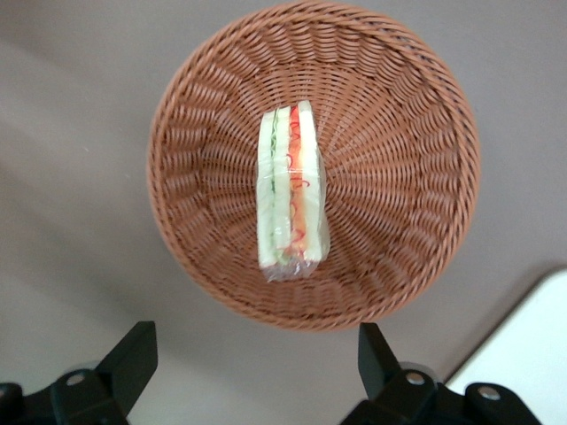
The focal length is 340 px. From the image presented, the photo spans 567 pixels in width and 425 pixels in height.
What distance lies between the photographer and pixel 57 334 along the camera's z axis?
0.453 m

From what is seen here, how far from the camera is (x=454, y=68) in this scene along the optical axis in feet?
1.035

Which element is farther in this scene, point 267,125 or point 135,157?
point 135,157

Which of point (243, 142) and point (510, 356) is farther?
point (510, 356)

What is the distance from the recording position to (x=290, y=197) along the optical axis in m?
0.263

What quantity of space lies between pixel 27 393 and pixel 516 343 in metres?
0.642

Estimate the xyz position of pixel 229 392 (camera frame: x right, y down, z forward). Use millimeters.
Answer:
(-75, 230, 448)

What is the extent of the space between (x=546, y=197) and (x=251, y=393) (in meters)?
0.406

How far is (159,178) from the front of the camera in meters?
0.319

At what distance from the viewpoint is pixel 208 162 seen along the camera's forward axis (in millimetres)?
354

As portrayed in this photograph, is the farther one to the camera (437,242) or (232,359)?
(232,359)

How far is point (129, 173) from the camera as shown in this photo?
14.94 inches

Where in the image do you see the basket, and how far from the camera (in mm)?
(404, 266), 333 mm

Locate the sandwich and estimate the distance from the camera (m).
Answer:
(291, 198), 0.262 m

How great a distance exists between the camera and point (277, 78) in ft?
1.064

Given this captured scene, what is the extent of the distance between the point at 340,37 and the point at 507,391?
0.272 metres

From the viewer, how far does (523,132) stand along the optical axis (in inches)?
12.73

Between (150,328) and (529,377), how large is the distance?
1.437 ft

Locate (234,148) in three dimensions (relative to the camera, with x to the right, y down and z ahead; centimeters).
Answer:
(-5.2, -6.9, 34.4)
